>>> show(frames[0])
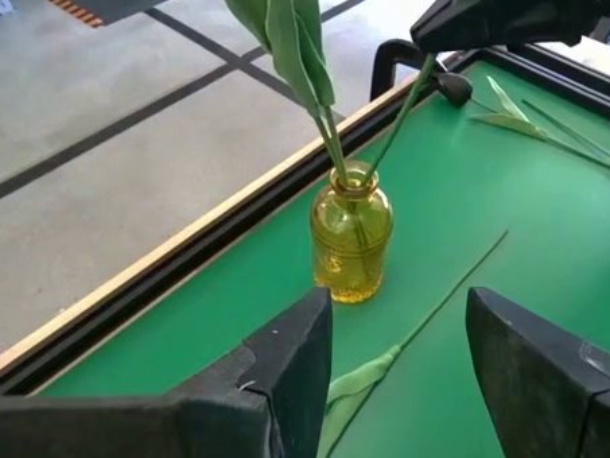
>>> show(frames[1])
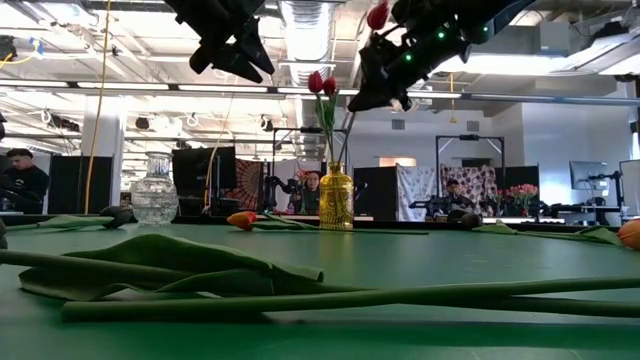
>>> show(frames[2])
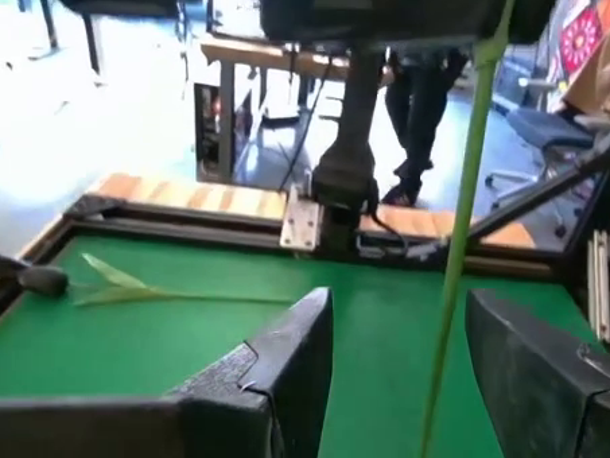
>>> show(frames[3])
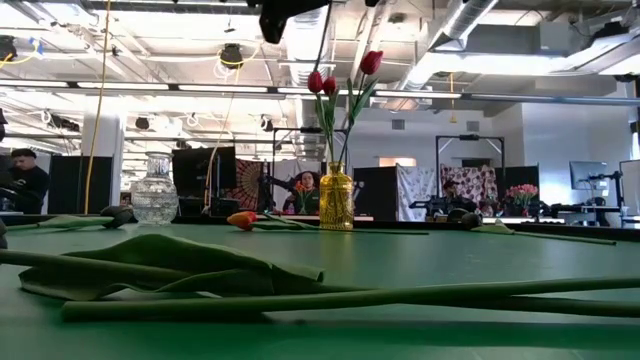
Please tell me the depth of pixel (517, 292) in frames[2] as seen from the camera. That's 2.0 ft.
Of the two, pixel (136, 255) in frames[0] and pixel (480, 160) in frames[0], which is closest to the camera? Pixel (480, 160) in frames[0], I think.
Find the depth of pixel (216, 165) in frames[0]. Maybe 5.5 ft.
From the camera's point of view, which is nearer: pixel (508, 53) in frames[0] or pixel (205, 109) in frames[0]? That's pixel (508, 53) in frames[0].
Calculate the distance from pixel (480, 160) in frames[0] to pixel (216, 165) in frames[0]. Around 4.3 ft.
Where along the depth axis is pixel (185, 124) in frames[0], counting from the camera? Approximately 6.0 ft.
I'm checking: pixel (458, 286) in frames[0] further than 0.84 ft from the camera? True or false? True.
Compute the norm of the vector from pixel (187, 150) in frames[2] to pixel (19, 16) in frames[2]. Around 9.0 ft, point to point.
